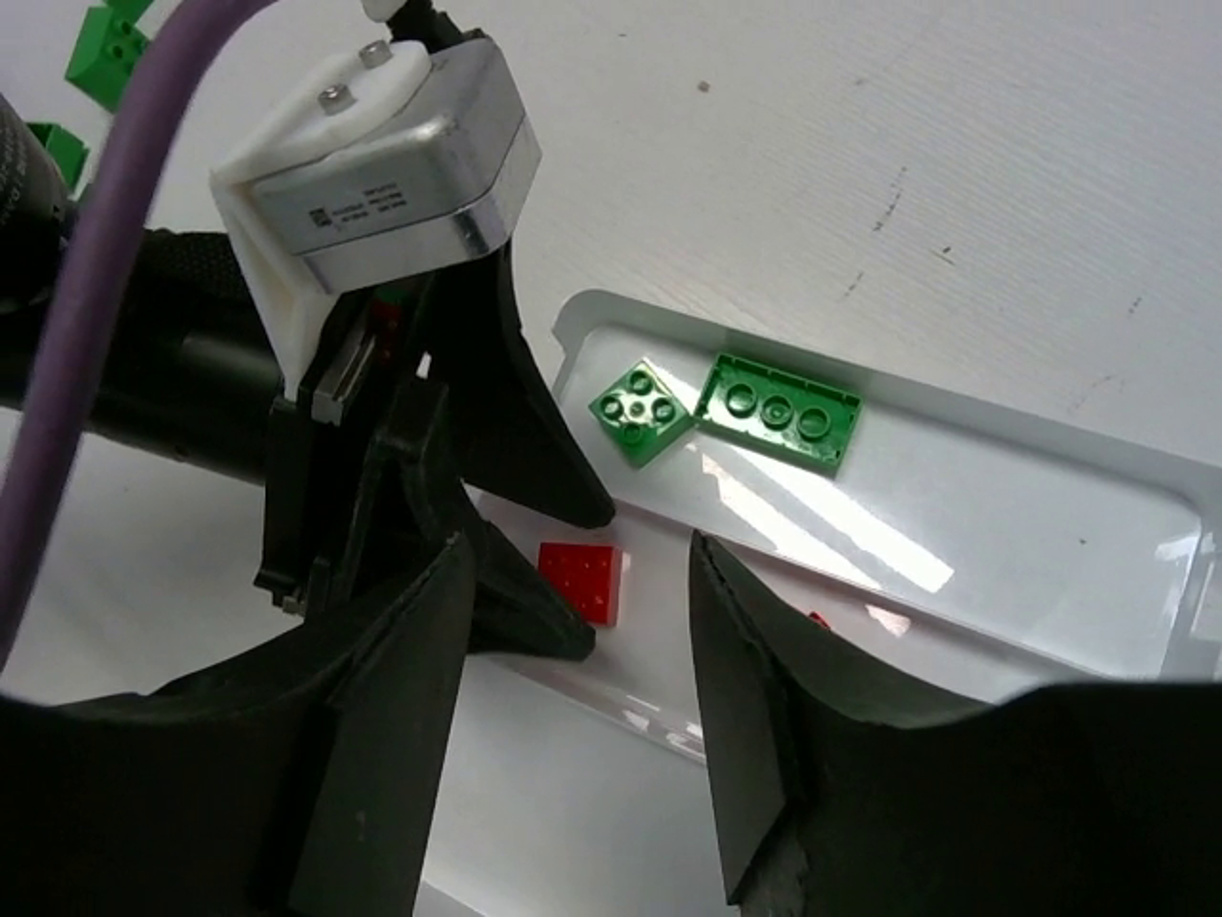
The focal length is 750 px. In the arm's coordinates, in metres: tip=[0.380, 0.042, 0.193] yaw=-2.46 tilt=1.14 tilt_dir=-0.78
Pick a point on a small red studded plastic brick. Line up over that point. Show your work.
Small red studded plastic brick: at (583, 572)
Where the gripper would land: (687, 606)
Offset right in the image ≈ -0.041 m
Offset up in the image ≈ 0.014 m
Image right, in the arm's axes = (cos(yaw), sin(yaw)) = (cos(-2.46), sin(-2.46)) = (-0.777, -0.630)
Image up, in the arm's axes = (-sin(yaw), cos(yaw)) = (0.630, -0.777)
Move = offset right × image right + offset up × image up = -0.041 × (-0.777, -0.630) + 0.014 × (0.630, -0.777) = (0.041, 0.015) m
Target = tip + move = (0.380, 0.042) + (0.041, 0.015) = (0.421, 0.057) m
Length of the move = √(0.041² + 0.015²) = 0.044 m
Lined up before moving (within 0.02 m)? 0.044 ≥ 0.02, so no
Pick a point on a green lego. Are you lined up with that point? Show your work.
Green lego: at (799, 421)
Where the gripper would land: (687, 606)
Offset right in the image ≈ 0.048 m
Offset up in the image ≈ 0.074 m
Image right, in the arm's axes = (cos(yaw), sin(yaw)) = (cos(-2.46), sin(-2.46)) = (-0.777, -0.630)
Image up, in the arm's axes = (-sin(yaw), cos(yaw)) = (0.630, -0.777)
Move = offset right × image right + offset up × image up = 0.048 × (-0.777, -0.630) + 0.074 × (0.630, -0.777) = (0.009, -0.088) m
Target = tip + move = (0.380, 0.042) + (0.009, -0.088) = (0.389, -0.046) m
Length of the move = √(0.009² + (-0.088)²) = 0.088 m
Lined up (within 0.02 m)? 0.088 ≥ 0.02, so no
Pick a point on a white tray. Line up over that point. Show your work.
White tray: at (1003, 553)
Where the gripper would land: (687, 606)
Offset right in the image ≈ 0.124 m
Offset up in the image ≈ 0.020 m
Image right, in the arm's axes = (cos(yaw), sin(yaw)) = (cos(-2.46), sin(-2.46)) = (-0.777, -0.630)
Image up, in the arm's axes = (-sin(yaw), cos(yaw)) = (0.630, -0.777)
Move = offset right × image right + offset up × image up = 0.124 × (-0.777, -0.630) + 0.020 × (0.630, -0.777) = (-0.084, -0.094) m
Target = tip + move = (0.380, 0.042) + (-0.084, -0.094) = (0.296, -0.052) m
Length of the move = √((-0.084)² + (-0.094)²) = 0.126 m
Lined up before moving (within 0.02 m)? 0.126 ≥ 0.02, so no
